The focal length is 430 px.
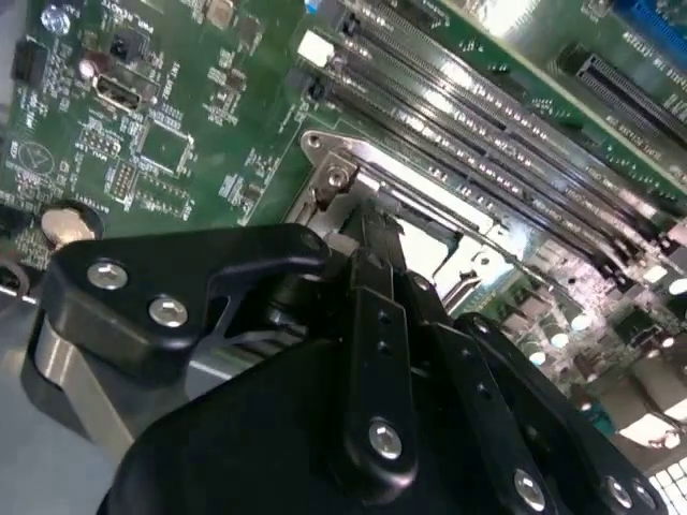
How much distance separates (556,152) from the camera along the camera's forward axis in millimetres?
151

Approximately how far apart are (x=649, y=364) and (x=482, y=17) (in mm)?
179

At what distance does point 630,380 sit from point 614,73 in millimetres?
150

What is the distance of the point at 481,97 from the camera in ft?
0.461

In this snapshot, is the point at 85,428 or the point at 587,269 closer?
the point at 85,428

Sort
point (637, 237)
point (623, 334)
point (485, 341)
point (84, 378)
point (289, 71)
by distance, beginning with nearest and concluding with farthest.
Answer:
point (84, 378) < point (485, 341) < point (289, 71) < point (637, 237) < point (623, 334)

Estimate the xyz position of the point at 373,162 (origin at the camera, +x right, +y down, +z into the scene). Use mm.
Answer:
(11, -33, 153)

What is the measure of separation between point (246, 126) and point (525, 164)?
0.332ft

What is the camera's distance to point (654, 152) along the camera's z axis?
0.153 metres

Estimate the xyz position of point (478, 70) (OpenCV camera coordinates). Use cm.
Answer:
(4.3, -5.8, 13.3)

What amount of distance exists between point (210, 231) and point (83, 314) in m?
0.035

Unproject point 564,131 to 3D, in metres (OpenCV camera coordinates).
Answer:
(0.074, -0.041, 0.141)

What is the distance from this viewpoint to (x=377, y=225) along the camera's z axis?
0.504ft

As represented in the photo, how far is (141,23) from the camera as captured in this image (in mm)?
132

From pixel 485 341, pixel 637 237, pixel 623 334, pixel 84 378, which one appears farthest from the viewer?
pixel 623 334

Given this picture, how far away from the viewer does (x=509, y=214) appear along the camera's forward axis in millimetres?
166

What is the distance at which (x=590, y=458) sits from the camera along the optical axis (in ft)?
0.269

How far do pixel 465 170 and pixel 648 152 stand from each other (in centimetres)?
6.7

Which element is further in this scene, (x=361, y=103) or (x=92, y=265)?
(x=361, y=103)

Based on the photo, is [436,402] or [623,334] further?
[623,334]

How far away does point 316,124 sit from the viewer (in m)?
0.149

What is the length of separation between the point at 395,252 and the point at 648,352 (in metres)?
0.139

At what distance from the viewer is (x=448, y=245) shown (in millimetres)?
168
